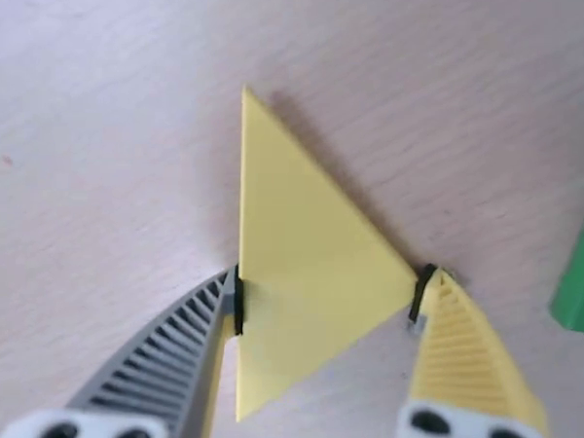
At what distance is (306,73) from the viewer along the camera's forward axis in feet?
0.383

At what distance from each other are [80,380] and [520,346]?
0.156 meters

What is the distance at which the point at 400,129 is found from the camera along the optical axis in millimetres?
122

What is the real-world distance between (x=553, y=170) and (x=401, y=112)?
4.7 cm

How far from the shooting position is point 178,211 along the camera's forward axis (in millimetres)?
134

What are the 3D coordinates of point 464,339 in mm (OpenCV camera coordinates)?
(38, 26, 99)

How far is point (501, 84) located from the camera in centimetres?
11.8

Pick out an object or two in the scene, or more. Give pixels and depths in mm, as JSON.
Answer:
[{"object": "yellow triangle", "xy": [302, 259], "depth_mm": 125}]

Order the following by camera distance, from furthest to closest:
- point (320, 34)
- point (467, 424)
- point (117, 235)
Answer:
point (117, 235)
point (320, 34)
point (467, 424)

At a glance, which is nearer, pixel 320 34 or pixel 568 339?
pixel 320 34

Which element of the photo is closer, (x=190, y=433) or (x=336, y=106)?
(x=190, y=433)

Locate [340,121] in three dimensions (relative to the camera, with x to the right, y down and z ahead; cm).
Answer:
(1.3, -2.7, 12.2)

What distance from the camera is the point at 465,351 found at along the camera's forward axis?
0.096m

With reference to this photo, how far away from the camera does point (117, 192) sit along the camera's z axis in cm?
13.1

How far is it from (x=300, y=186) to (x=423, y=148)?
0.121 ft

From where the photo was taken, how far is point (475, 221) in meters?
0.134

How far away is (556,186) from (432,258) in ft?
0.130

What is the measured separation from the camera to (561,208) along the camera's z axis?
13.2cm
